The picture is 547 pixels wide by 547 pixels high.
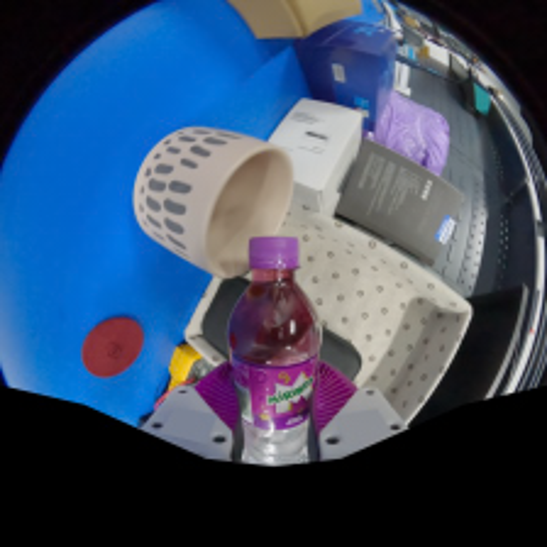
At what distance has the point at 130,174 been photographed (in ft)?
0.380

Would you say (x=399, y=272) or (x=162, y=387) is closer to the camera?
(x=399, y=272)

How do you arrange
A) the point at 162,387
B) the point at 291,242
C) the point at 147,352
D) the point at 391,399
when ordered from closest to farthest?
the point at 291,242, the point at 147,352, the point at 391,399, the point at 162,387

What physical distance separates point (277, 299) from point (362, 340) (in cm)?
24.6

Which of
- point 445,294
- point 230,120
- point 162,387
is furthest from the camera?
point 162,387

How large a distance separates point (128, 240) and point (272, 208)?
12.4cm

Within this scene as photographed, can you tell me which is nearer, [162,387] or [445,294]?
[445,294]

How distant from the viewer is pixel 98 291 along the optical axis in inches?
5.23

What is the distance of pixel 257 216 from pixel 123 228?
114mm

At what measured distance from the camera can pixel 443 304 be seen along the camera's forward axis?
22.6 centimetres

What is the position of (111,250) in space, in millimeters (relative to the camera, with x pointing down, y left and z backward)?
(-18, 129, -131)

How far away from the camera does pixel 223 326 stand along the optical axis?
10.62 inches

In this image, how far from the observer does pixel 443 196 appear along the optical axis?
0.749 feet

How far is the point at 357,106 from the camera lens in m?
0.216

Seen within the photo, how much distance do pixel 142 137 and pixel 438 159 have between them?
0.424 m

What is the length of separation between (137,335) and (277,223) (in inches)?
7.53

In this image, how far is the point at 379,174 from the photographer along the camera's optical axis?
26.6cm

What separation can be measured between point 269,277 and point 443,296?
9.77 inches

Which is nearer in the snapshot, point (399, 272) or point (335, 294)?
point (399, 272)

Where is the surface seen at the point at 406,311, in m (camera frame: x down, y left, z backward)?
(0.060, -0.204, -0.280)

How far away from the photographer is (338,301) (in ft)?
1.022

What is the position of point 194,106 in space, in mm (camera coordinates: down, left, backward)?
(-135, 65, -123)

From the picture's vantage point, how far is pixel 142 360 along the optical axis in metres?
0.221
